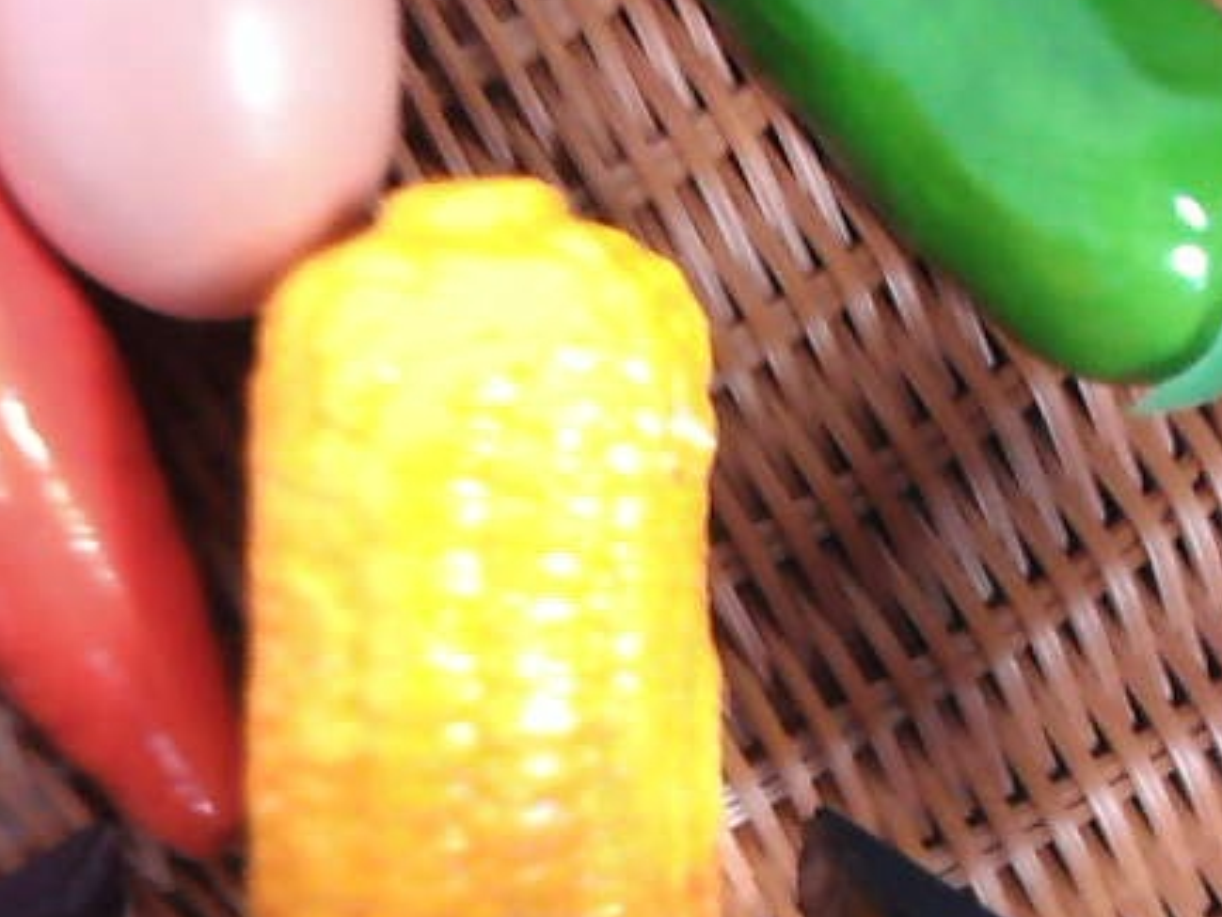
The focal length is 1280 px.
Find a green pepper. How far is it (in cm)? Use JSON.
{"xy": [1071, 131], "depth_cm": 11.3}
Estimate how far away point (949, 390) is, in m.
0.150
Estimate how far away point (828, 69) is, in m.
0.127
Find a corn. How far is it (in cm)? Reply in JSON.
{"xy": [486, 737], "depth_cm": 10.7}
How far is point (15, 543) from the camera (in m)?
0.131
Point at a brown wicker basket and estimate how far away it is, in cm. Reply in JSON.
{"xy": [1031, 624], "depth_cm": 14.8}
